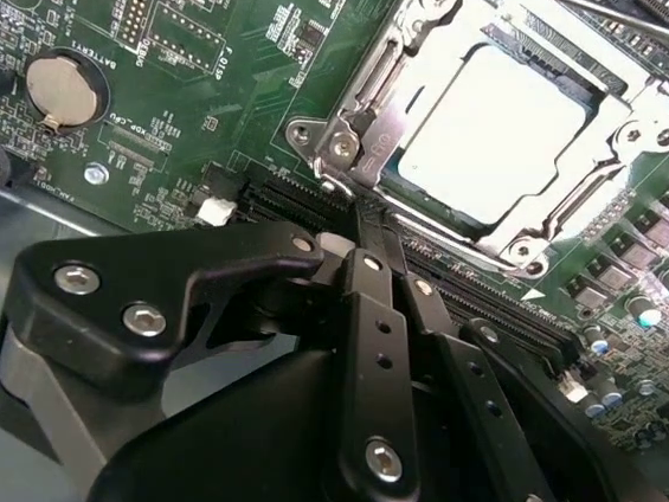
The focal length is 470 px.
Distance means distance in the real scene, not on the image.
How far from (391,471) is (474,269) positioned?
117 mm

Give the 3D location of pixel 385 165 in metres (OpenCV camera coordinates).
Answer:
(0.016, -0.026, 0.145)

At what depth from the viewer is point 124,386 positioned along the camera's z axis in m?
0.066

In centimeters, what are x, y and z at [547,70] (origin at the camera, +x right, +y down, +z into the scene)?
(5.8, -4.9, 12.8)

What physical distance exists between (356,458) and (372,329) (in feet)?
0.104

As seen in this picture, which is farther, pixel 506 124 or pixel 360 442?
pixel 506 124

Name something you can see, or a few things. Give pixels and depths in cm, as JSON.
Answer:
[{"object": "thin metal lever rod", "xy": [597, 11], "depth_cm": 12.1}, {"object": "round coin battery", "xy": [65, 88], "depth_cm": 13.4}, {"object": "cpu cover", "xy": [567, 201], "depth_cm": 14.8}]

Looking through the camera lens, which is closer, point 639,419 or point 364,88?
point 364,88

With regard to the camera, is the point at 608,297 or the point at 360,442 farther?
the point at 608,297

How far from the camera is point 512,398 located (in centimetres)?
10.4

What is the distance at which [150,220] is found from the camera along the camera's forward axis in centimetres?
16.4

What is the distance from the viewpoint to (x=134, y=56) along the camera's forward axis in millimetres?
134

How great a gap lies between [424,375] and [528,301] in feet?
0.308

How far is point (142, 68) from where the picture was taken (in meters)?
0.136

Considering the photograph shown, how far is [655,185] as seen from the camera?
5.81 inches

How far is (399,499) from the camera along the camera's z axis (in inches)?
2.30

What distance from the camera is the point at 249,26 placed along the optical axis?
0.422 ft

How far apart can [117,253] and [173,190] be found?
0.083 m
